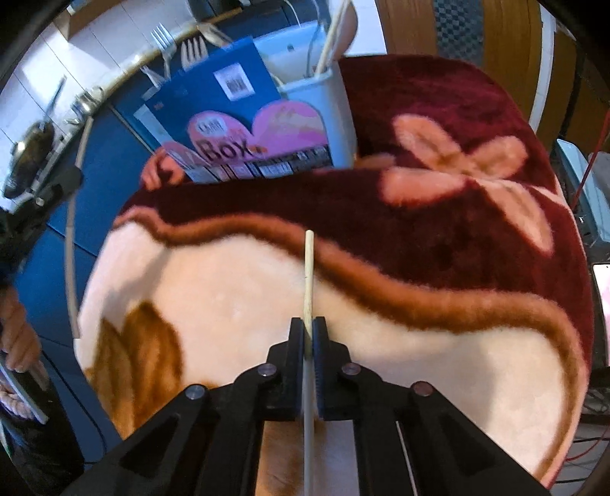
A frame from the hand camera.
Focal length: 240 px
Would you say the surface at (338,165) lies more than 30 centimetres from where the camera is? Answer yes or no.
no
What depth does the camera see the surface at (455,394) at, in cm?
It's about 9 centimetres away.
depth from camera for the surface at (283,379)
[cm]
I'd estimate 8 centimetres.
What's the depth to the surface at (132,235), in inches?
The surface at (132,235) sits about 9 inches away.
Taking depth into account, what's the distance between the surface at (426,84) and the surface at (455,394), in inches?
Looks like 12 inches.
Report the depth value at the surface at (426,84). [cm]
About 19 centimetres from the camera.
